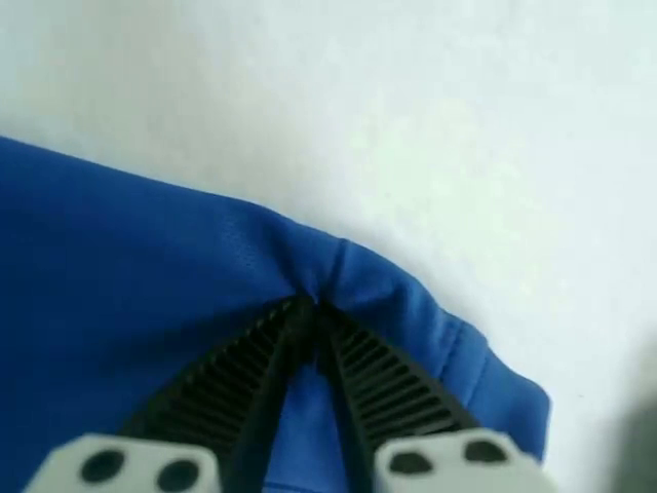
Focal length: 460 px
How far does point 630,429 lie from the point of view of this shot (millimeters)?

139 mm

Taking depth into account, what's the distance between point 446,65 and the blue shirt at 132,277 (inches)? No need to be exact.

4 in

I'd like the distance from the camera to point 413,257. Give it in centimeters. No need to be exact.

13 cm

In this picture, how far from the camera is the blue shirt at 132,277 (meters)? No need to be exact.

0.12 m

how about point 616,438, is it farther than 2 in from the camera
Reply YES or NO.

YES

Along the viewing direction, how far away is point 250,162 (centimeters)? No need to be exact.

12 cm

